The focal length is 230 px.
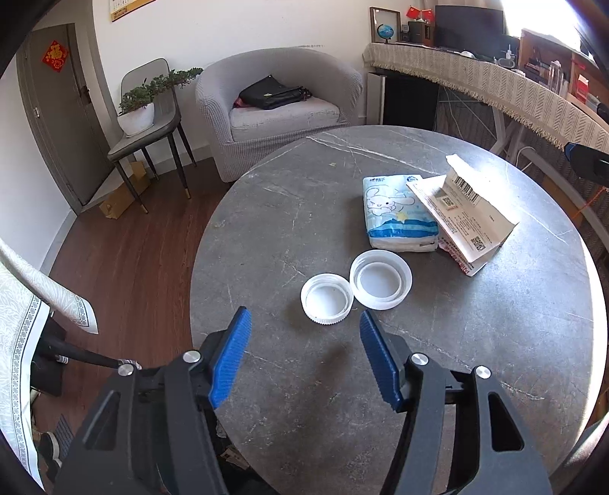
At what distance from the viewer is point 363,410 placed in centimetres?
9.9

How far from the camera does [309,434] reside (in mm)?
93

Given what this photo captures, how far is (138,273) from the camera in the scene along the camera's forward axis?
0.849 meters

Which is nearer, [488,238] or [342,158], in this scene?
[488,238]

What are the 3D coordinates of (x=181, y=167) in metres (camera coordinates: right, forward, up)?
(-0.628, 1.040, 0.438)

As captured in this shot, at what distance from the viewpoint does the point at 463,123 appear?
109.7 centimetres

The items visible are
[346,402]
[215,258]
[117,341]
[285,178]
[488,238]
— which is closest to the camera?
[346,402]

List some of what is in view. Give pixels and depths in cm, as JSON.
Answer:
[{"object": "torn paper envelope", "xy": [463, 211], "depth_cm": 14.1}, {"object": "blue tissue pack", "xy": [397, 213], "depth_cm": 15.6}, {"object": "round grey marble table", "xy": [485, 339], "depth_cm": 11.0}]

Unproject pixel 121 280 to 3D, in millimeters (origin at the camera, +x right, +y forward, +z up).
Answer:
(-827, 832, -131)

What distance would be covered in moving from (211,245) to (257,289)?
0.200 ft

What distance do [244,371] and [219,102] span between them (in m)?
0.920

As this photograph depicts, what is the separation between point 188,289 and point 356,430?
0.824 metres

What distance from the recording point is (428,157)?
0.257 meters

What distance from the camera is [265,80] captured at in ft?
3.433

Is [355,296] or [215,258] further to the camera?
[215,258]

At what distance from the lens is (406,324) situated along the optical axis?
12.8 centimetres

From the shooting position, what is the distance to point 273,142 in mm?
907

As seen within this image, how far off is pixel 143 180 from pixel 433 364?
68.96 inches
